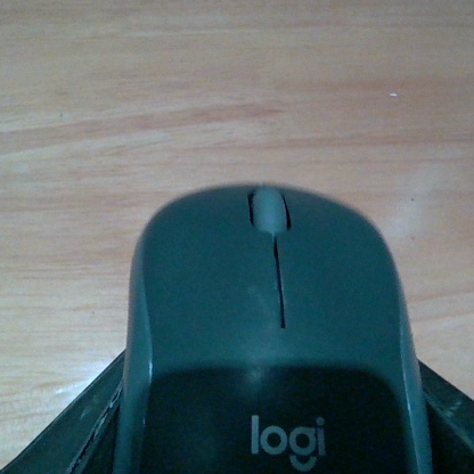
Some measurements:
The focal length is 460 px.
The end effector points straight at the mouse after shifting 0.1 cm right and 1.8 cm up.
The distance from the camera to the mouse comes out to 7.5 cm.
